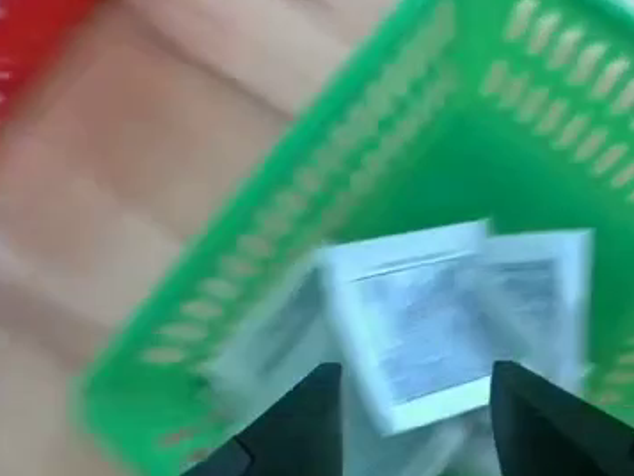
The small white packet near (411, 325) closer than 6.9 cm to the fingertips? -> yes
